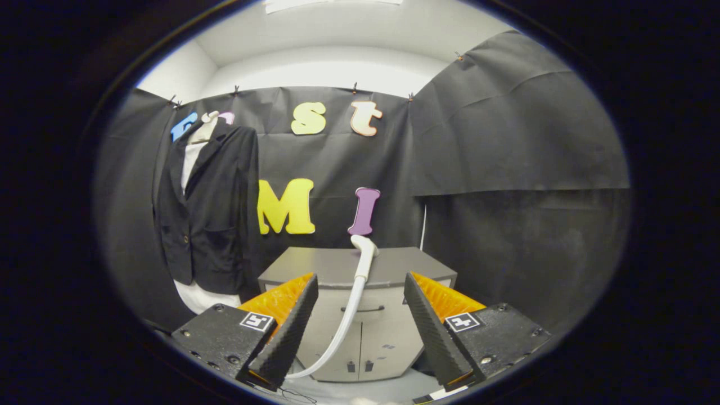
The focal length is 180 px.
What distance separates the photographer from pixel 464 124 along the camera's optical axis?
1.674ft

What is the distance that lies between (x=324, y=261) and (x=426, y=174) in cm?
63.1

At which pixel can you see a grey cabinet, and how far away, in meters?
[394,264], 0.525 meters

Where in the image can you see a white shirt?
(191, 160)

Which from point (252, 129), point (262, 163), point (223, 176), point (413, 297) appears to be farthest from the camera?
point (262, 163)

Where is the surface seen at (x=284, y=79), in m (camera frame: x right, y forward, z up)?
(-0.547, 0.828, 0.972)

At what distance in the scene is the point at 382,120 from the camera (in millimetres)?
959

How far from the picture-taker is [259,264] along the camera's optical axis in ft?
1.529

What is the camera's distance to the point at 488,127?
40.0 cm

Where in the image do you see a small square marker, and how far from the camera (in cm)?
(257, 321), 5.9 cm

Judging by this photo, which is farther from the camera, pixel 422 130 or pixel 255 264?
pixel 422 130

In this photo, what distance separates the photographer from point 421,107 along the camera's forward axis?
819 millimetres

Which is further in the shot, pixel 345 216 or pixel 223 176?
pixel 345 216

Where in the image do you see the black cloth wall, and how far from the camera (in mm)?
(506,140), 344 mm

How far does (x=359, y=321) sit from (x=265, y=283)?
0.277 metres

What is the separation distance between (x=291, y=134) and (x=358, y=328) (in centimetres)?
103.3

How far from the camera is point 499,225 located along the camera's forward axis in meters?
0.456

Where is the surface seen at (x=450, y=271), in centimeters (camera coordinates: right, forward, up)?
(24.2, 44.1, -21.9)

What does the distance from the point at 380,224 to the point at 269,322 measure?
3.038 feet

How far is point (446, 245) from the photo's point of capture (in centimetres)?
74.5

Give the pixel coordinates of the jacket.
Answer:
(205, 208)

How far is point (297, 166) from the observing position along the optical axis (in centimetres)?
87.3

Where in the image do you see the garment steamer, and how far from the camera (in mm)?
(360, 270), 418 mm
